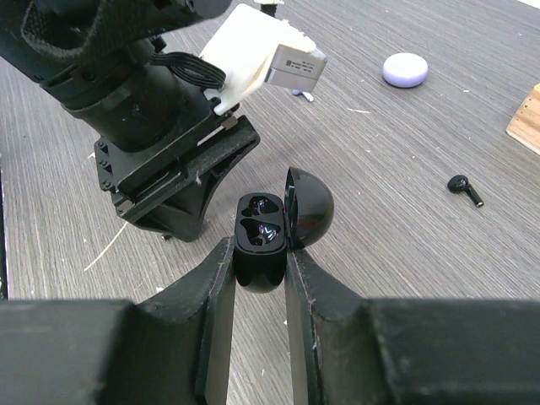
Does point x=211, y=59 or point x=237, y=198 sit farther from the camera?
Point x=237, y=198.

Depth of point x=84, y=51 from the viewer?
About 5.1 inches.

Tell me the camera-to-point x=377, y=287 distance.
About 9.7 inches.

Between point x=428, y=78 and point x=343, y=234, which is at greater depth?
Point x=428, y=78.

